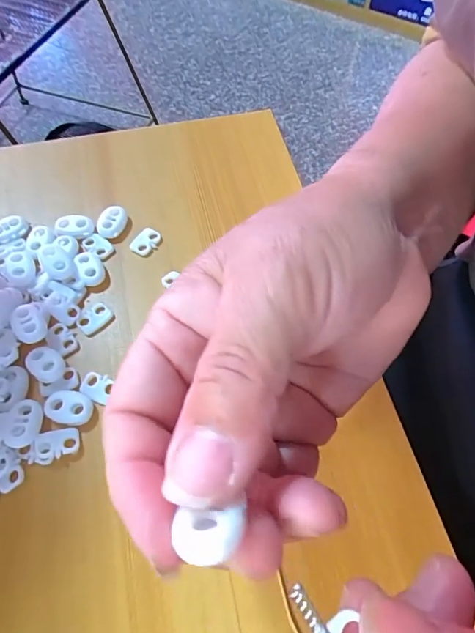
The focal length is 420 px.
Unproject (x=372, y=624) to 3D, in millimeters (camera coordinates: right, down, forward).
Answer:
(24, 56, 77)

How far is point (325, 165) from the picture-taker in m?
1.03

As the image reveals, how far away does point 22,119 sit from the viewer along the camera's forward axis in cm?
118.6

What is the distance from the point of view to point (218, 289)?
12.4cm

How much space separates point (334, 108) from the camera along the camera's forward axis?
1.16 meters

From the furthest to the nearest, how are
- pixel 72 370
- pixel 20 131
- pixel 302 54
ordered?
1. pixel 302 54
2. pixel 20 131
3. pixel 72 370

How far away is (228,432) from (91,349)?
145 mm

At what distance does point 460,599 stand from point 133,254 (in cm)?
21.2

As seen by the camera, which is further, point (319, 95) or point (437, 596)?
point (319, 95)

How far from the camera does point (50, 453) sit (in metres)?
0.19

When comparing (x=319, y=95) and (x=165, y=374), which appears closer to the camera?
(x=165, y=374)

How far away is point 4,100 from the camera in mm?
1213

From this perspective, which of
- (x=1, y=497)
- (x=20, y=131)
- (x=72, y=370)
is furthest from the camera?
(x=20, y=131)

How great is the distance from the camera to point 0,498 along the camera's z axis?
18.1cm

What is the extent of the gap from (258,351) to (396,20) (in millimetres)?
1623

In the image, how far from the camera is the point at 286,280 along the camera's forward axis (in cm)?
10.4

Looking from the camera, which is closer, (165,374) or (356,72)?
(165,374)

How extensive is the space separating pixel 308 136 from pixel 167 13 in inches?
32.20

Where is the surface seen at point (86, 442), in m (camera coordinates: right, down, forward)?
(-0.070, 0.058, 0.195)

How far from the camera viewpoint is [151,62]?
51.66 inches

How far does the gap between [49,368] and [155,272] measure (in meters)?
0.08

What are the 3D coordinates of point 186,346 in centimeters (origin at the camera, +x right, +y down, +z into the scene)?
(-1.5, 0.8, 12.1)

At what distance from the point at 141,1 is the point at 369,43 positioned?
83.1 cm
